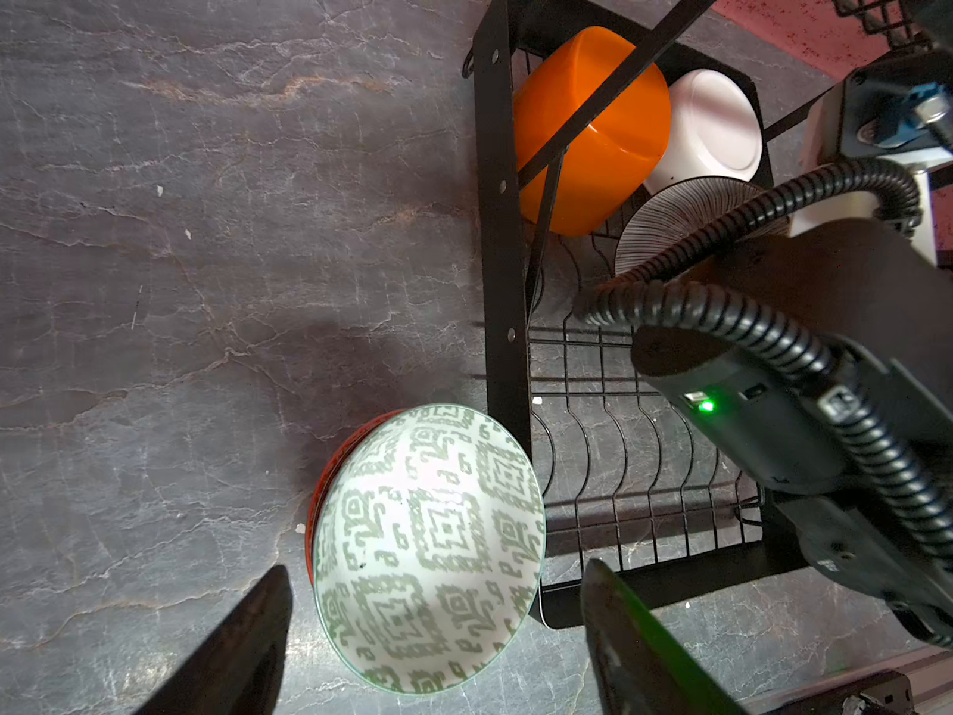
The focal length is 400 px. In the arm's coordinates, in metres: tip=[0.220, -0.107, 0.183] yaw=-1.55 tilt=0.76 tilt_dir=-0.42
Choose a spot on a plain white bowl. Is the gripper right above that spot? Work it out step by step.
Plain white bowl: at (711, 130)
Going straight down, the gripper lands at: (357, 514)
Error right in the image ≈ 0.281 m
Error up in the image ≈ 0.264 m
Image right, in the arm's axes = (cos(yaw), sin(yaw)) = (cos(-1.55), sin(-1.55)) = (0.021, -1.000)
Image up, in the arm's axes = (-sin(yaw), cos(yaw)) = (1.000, 0.021)
Move = error right × image right + error up × image up = 0.281 × (0.021, -1.000) + 0.264 × (1.000, 0.021) = (0.270, -0.275) m
New position = tip + move = (0.220, -0.107) + (0.270, -0.275) = (0.490, -0.382) m
Length of the move = √(0.270² + (-0.275)²) = 0.385 m
Lined up (within 0.02 m)? 0.385 ≥ 0.02, so no
